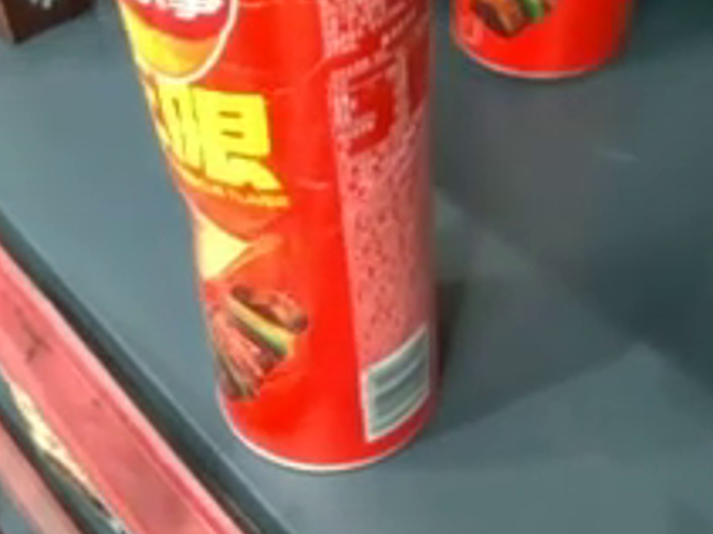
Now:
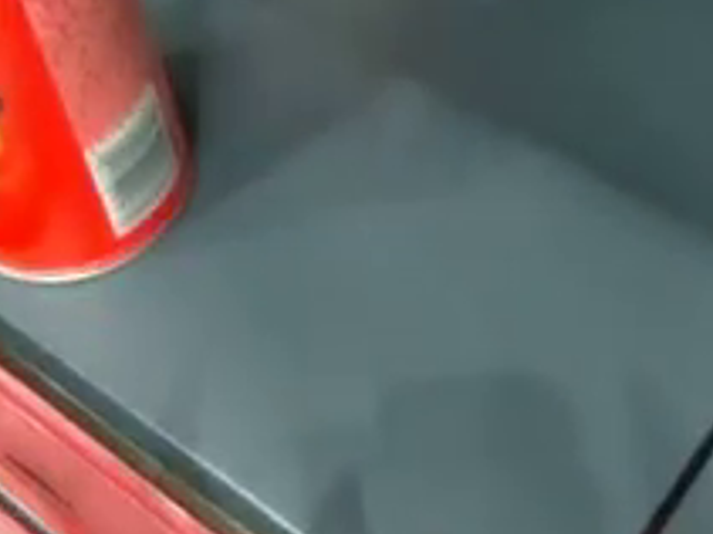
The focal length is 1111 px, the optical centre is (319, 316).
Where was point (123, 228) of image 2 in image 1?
[374, 434]
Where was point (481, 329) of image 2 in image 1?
out of view
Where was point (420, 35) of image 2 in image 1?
[665, 304]
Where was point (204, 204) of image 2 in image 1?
[447, 424]
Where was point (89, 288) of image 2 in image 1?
[334, 480]
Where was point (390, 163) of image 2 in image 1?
[623, 419]
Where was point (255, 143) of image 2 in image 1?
[500, 378]
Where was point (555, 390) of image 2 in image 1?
out of view
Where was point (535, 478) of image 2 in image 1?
out of view
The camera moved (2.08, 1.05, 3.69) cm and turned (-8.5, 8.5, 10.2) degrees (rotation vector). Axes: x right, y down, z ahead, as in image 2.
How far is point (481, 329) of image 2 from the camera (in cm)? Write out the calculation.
Same point in image 1: out of view, so can't triangulate
Depth by eye ≈ 27.1 cm
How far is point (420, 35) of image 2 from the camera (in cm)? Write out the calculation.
Same point in image 1: (665, 304)
Lens distortion: small
With the camera's turn undone = (665, 304) rotated by (8.5, -8.5, -10.2) degrees = (474, 96)
Disparity in y = 96 - 35 = 61 px
Pixels from centre = 96 - 316 = -220 px
Depth = (focal length * move down - pixels from centre * move ahead) / disparity = (1111 * 1.05 - (-220) * 3.69) / 61 = (1166.55 - (-811.8)) / 61 = 1978.35 / 61 = 32.4 cm
